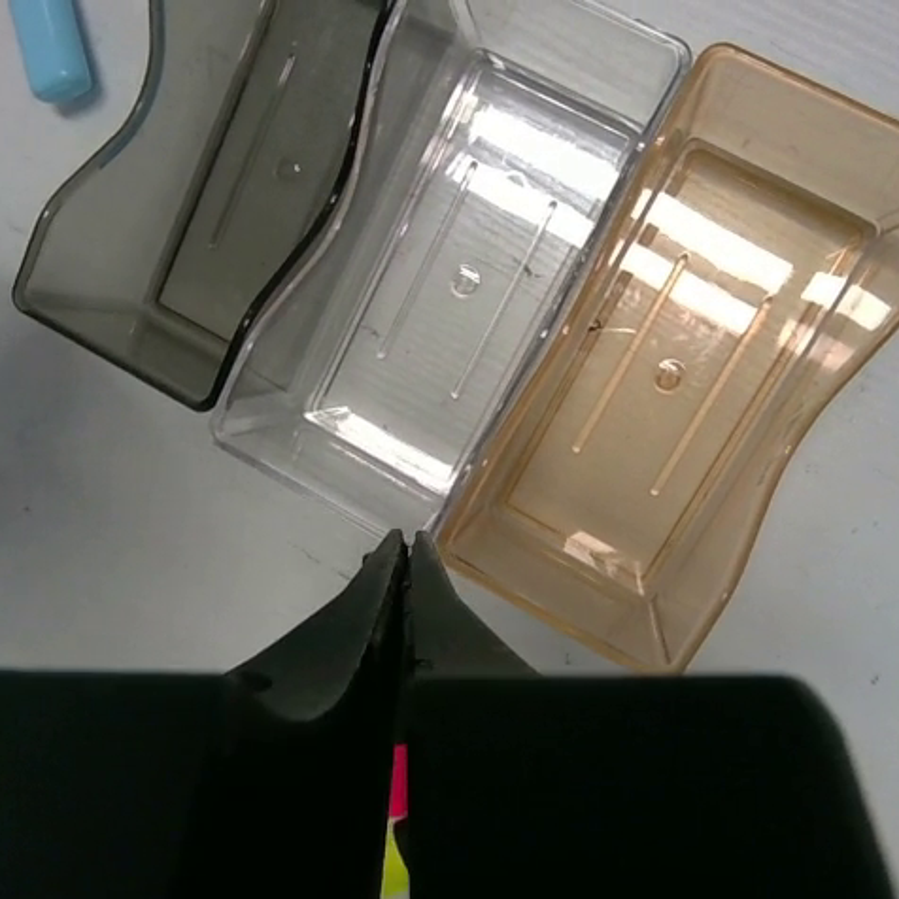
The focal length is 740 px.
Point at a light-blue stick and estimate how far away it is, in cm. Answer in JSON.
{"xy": [51, 48], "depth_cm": 27.6}
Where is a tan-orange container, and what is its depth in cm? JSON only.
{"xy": [722, 359], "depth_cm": 25.9}
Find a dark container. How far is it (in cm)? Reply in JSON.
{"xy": [193, 208], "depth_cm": 29.1}
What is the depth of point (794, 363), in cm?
25.4
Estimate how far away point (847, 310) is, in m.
0.248
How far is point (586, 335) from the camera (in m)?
0.267
